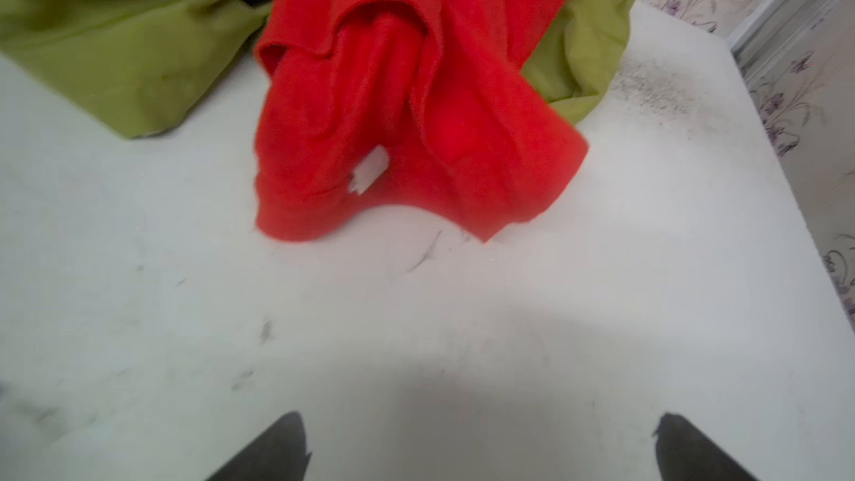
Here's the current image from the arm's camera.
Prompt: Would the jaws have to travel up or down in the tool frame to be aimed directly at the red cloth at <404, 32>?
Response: Up.

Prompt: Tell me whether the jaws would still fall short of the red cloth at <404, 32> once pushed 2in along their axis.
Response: Yes.

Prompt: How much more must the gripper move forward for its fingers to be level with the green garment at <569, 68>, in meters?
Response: 0.196m.

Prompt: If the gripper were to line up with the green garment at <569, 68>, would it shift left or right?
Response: Right.

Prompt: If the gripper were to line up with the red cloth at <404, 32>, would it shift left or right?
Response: Left.

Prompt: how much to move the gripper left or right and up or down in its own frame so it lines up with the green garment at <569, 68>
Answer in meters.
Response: 0.064m to the right and 0.066m up.

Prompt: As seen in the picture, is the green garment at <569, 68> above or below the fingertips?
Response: Above.

